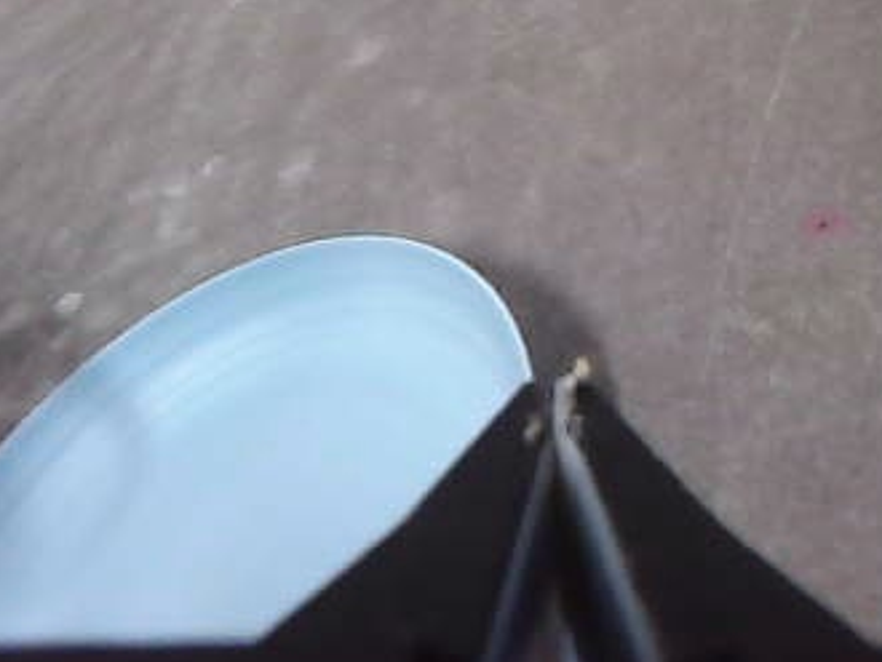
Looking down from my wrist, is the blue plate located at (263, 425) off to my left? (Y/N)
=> Y
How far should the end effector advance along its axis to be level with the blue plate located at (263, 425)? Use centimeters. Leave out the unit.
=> 17.5
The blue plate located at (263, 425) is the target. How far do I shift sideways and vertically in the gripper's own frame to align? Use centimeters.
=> left: 8.2 and down: 11.4
